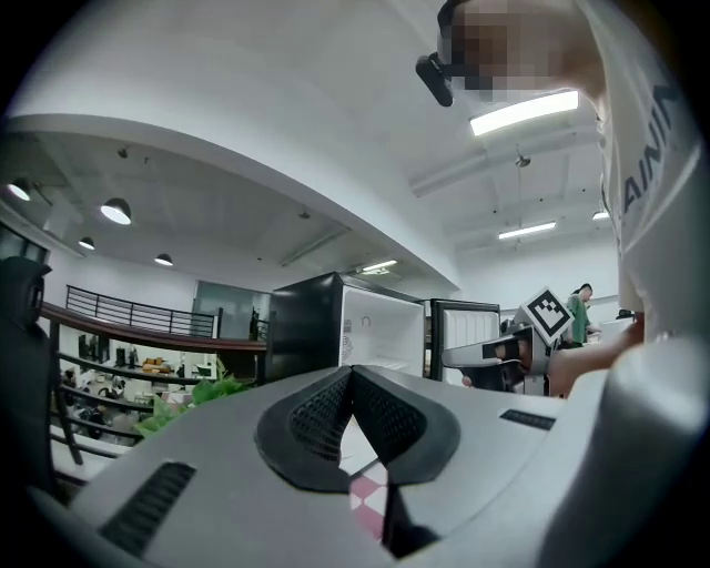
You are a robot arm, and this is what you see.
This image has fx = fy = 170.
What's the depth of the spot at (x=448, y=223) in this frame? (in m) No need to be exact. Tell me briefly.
Depth: 3.4 m.
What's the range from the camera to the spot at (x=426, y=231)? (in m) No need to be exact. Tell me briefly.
Estimated at 2.8 m.
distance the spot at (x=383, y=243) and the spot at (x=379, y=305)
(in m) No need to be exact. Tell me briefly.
They're about 1.7 m apart.
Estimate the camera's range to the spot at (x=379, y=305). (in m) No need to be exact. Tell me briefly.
Looks like 0.5 m.
